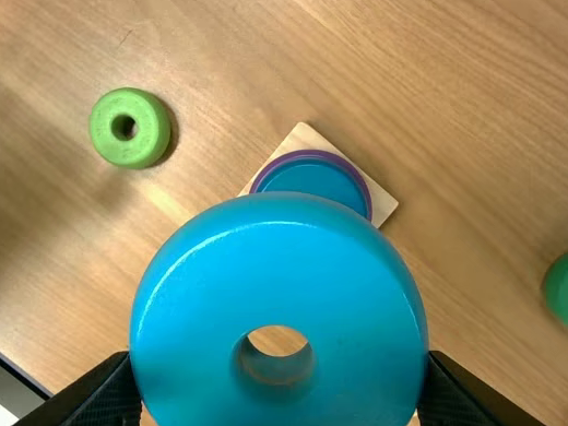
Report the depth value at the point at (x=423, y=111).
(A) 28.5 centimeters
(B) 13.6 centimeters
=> (A) 28.5 centimeters
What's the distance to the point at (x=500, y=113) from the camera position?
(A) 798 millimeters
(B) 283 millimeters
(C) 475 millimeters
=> (B) 283 millimeters
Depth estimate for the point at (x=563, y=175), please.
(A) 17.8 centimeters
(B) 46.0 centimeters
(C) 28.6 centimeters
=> (C) 28.6 centimeters
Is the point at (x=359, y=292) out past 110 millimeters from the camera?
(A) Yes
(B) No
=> (B) No
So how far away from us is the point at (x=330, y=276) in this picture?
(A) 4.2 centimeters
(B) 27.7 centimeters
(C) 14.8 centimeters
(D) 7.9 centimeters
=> (D) 7.9 centimeters
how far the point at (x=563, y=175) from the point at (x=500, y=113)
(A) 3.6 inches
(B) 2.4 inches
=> (B) 2.4 inches
